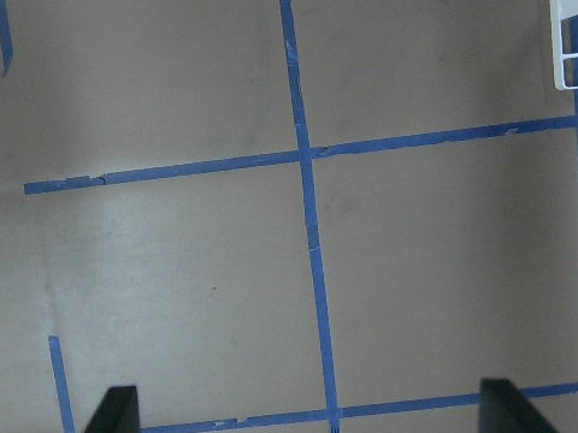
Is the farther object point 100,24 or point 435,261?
point 435,261

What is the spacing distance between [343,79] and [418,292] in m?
0.200

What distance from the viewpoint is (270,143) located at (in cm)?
48.6

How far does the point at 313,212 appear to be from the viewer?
0.496 metres

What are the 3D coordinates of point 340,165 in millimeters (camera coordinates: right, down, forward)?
(45, -45, 490)

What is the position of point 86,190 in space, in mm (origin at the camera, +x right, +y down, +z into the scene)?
(-180, -23, 489)

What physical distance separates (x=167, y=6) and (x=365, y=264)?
28.2 cm

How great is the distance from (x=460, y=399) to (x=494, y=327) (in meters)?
0.074

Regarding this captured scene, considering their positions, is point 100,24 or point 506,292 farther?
point 506,292

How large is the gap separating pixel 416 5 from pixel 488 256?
22.7cm

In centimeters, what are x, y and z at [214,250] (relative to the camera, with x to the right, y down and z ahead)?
(-6.6, 3.1, 50.0)

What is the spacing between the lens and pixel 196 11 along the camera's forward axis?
467mm

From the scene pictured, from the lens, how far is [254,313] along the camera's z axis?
51.0 cm

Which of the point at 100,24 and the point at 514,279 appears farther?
the point at 514,279

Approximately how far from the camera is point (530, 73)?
48.1 centimetres

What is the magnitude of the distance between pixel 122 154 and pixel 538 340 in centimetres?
40.8

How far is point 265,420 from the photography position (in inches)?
20.72

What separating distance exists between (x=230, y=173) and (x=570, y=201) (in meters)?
0.297

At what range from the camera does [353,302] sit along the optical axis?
1.673ft

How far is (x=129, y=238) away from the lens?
0.497 metres

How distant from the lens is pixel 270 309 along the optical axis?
20.07 inches
